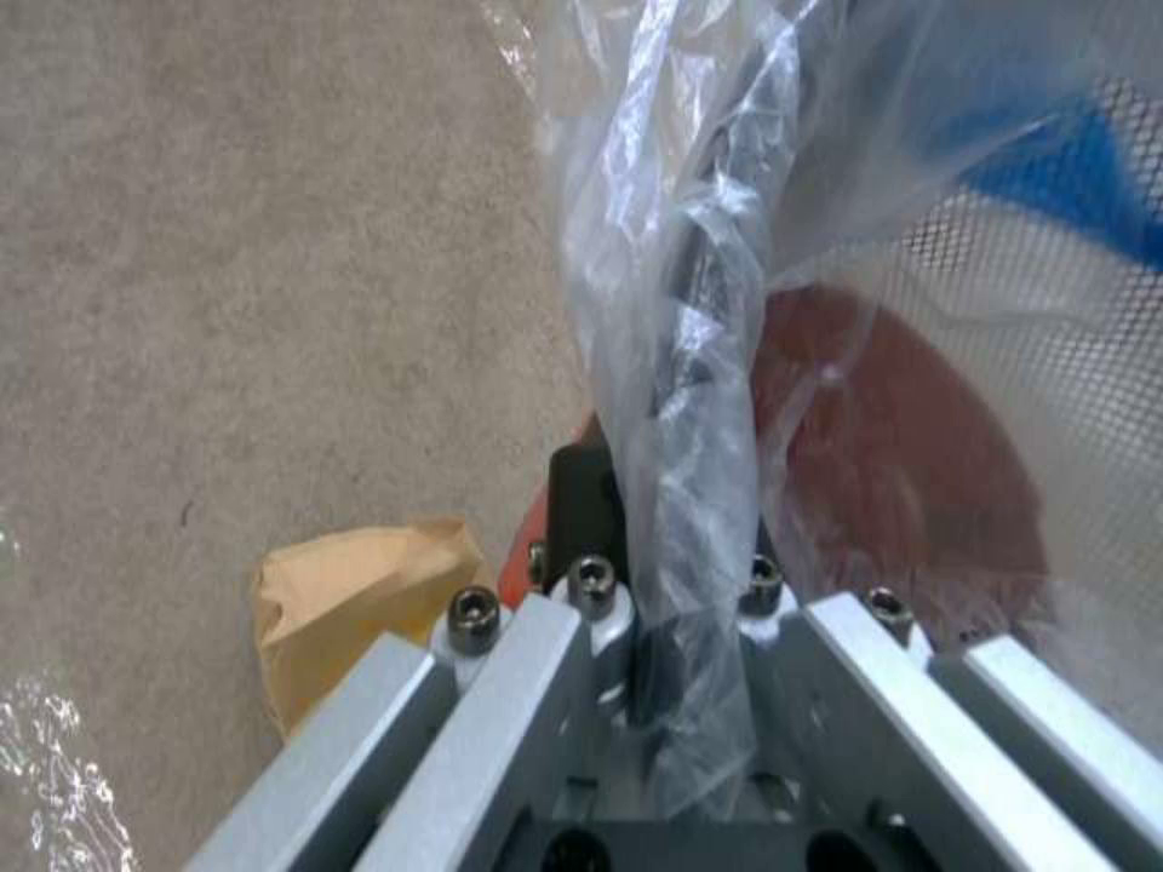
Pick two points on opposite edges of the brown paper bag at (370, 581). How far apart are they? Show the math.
True span ≈ 15.9 cm
Endpoints: (259, 657), (462, 520)
Span in the image = √((462 − 259)² + (657 − 520)²) = 245 px
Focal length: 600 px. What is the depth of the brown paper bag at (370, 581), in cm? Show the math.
Distance from the camera = focal length × true span ÷ span in the image = 600 × 15.9 ÷ 245 = 38.9 cm
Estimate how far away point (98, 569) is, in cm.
39.4
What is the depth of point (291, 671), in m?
0.35
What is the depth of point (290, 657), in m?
0.35
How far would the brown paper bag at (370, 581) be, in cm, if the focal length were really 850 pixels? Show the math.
Distance from the camera = focal length × true span ÷ span in the image = 850 × 15.9 ÷ 245 = 55.2 cm
